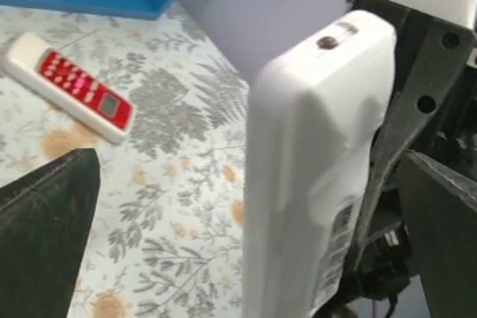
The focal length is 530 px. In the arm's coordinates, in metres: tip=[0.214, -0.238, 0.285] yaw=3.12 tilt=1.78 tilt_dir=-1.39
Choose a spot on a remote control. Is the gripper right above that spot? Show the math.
Remote control: pixel (38, 66)
Where the gripper would land: (248, 163)
Error right in the image ≈ -0.044 m
Error up in the image ≈ 0.296 m
Image right, in the arm's axes = (cos(yaw), sin(yaw)) = (cos(3.12), sin(3.12)) = (-1.000, 0.022)
Image up, in the arm's axes = (-sin(yaw), cos(yaw)) = (-0.022, -1.000)
Move = error right * image right + error up * image up = -0.044 * (-1.000, 0.022) + 0.296 * (-0.022, -1.000) = (0.037, -0.297) m
Target = tip + move = (0.214, -0.238) + (0.037, -0.297) = (0.251, -0.535) m
Distance to move = sqrt(0.037^2 + (-0.297)^2) = 0.299 m
Lined up (within 0.02 m)? 0.299 >= 0.02, so no
